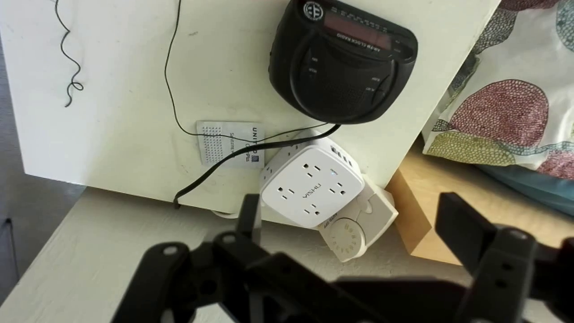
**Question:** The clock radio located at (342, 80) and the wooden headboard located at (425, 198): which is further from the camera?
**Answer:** My answer is the wooden headboard.

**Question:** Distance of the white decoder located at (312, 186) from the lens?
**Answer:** Approximately 0.391 m.

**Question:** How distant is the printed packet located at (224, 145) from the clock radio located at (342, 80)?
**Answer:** roughly 0.166 m

